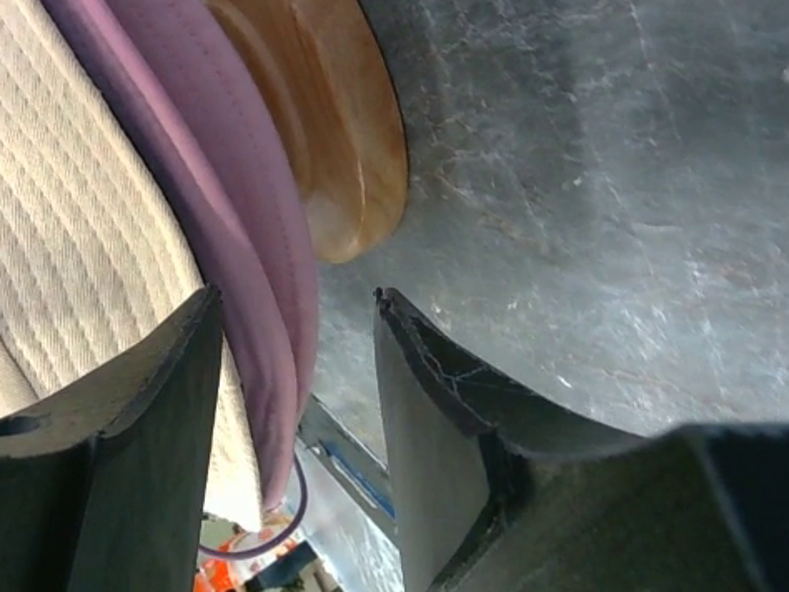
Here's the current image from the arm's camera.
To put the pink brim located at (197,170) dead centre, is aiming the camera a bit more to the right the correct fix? No.
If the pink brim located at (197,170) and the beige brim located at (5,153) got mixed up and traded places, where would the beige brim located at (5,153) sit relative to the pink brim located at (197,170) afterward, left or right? Right.
